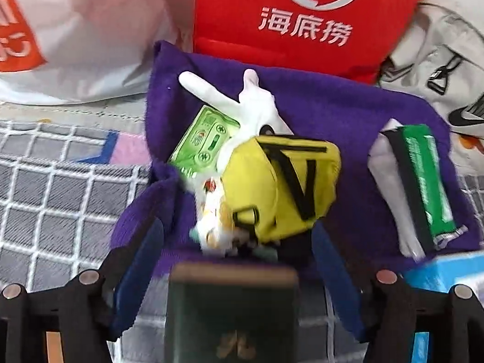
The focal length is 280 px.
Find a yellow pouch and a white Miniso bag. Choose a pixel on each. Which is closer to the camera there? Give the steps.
Yellow pouch: at (289, 166), depth: about 21.2 cm
White Miniso bag: at (61, 17), depth: about 15.7 cm
Compare the depths: 15.7 < 21.2
Answer: white Miniso bag
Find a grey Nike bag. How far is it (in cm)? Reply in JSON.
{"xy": [473, 81], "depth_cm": 27.9}
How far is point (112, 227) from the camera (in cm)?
21.0
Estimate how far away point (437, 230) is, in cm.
23.5
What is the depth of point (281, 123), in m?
0.227
